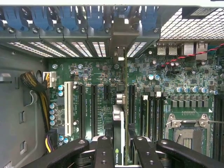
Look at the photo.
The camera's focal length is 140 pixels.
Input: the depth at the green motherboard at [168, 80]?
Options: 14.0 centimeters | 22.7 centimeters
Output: 22.7 centimeters
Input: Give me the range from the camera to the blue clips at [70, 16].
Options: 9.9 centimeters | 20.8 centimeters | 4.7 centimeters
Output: 9.9 centimeters
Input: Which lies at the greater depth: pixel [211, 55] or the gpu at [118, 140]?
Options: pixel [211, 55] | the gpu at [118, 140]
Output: pixel [211, 55]
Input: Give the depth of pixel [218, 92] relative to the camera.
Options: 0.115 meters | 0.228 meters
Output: 0.228 meters
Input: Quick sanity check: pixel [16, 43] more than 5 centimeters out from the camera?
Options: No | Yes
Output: Yes
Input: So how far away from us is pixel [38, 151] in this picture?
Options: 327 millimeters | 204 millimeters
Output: 204 millimeters
